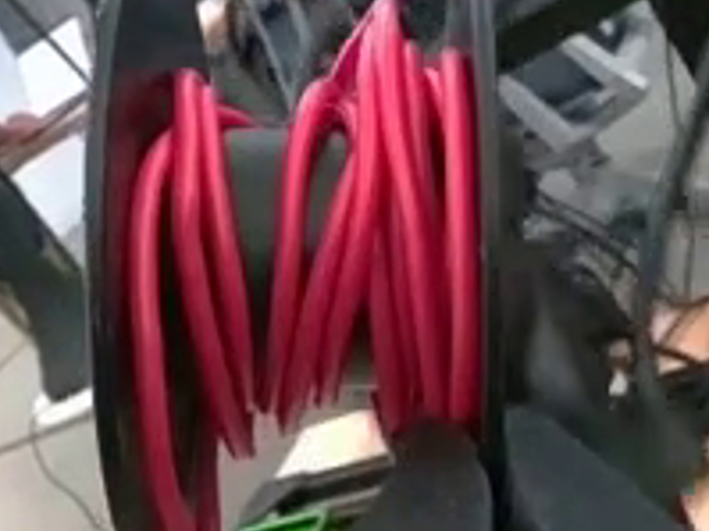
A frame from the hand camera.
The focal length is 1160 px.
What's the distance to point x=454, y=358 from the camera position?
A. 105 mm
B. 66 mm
A.
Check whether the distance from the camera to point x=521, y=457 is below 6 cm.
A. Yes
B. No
B.
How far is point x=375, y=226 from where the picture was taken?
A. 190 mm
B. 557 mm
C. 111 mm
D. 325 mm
C.
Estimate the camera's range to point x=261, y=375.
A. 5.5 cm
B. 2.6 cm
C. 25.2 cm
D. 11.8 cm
D.
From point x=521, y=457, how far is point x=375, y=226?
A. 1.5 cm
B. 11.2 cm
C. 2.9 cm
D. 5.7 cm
C.
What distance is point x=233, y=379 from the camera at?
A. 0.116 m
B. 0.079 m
A.
